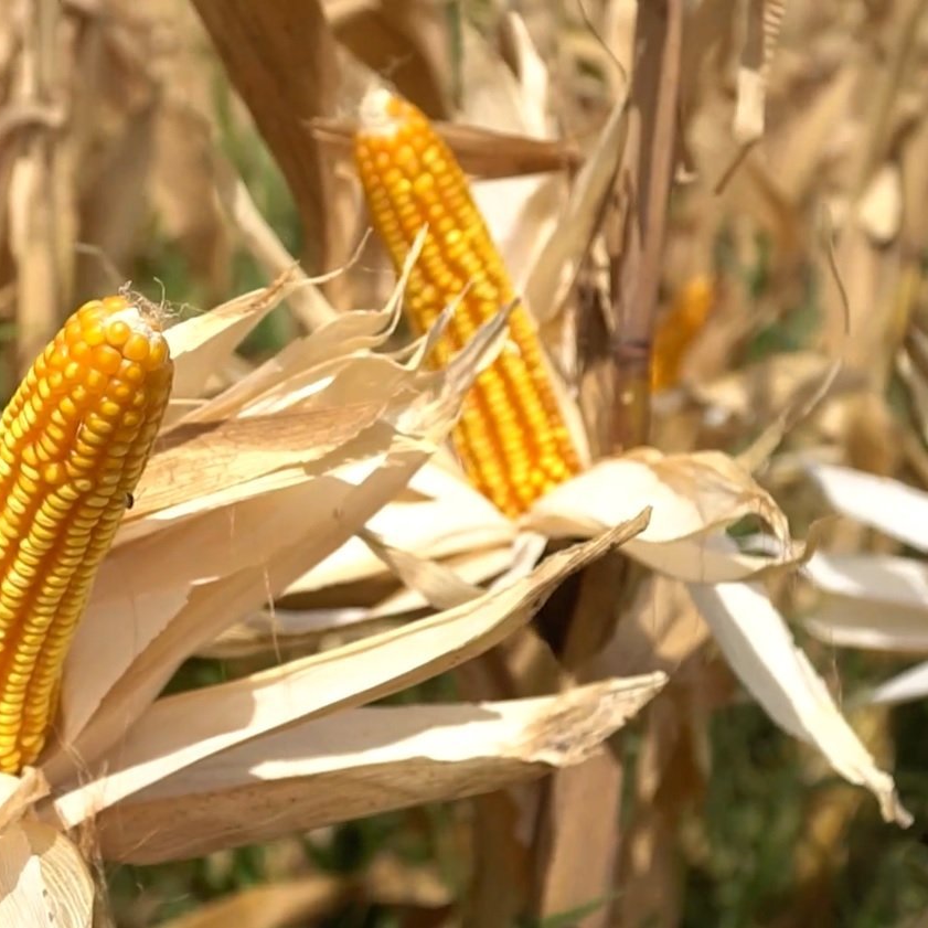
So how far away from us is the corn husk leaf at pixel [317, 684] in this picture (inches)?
27.2 in
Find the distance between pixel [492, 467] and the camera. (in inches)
32.6 in
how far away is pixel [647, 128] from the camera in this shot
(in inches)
31.5 in
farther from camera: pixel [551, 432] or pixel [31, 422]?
Pixel [551, 432]
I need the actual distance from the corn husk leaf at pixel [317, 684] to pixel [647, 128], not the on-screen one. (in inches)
10.2 in
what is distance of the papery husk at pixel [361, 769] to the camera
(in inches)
26.9 in
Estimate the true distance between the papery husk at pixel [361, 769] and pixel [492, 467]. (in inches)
7.3 in
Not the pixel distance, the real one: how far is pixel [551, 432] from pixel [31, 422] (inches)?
11.3 in
